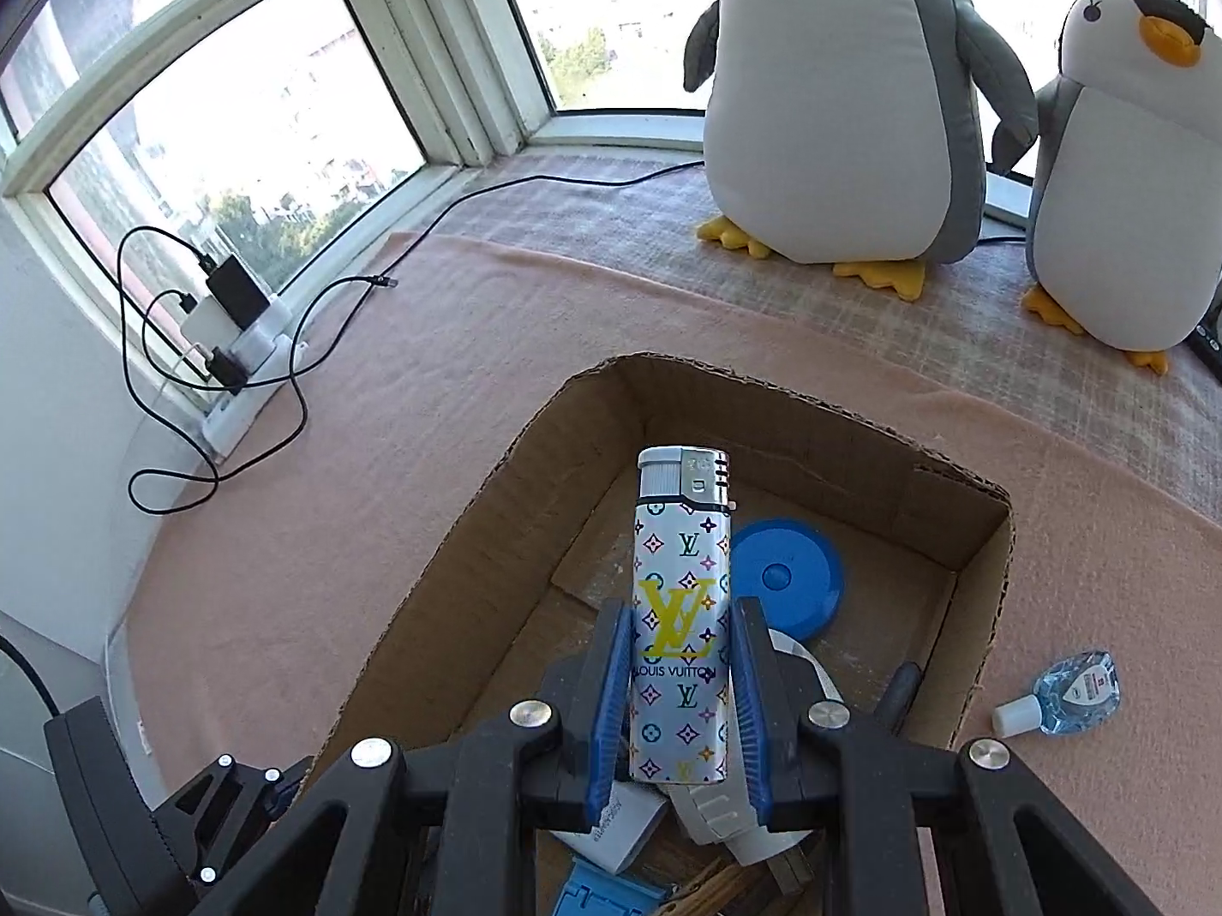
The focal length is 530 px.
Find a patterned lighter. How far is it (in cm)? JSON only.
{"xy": [678, 703], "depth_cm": 10.4}
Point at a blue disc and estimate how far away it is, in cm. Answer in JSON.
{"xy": [783, 564], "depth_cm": 18.8}
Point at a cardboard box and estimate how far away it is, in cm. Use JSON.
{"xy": [512, 591], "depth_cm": 20.5}
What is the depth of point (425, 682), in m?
0.177
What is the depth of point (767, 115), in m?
0.233
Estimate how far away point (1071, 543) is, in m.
0.184
